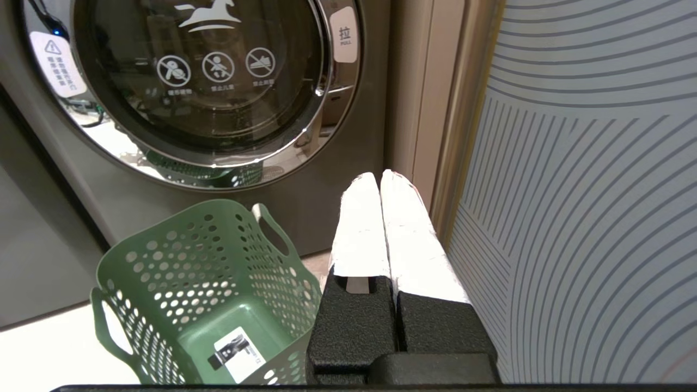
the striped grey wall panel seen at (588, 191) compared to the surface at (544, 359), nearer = the striped grey wall panel seen at (588, 191)
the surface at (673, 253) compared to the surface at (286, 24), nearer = the surface at (673, 253)
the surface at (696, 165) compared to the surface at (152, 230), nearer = the surface at (696, 165)
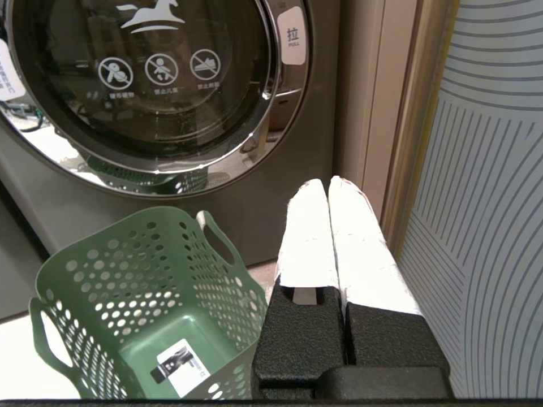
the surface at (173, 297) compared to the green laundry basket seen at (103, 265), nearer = the green laundry basket seen at (103, 265)
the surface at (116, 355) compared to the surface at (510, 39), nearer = the surface at (510, 39)
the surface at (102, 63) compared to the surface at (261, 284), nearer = the surface at (102, 63)
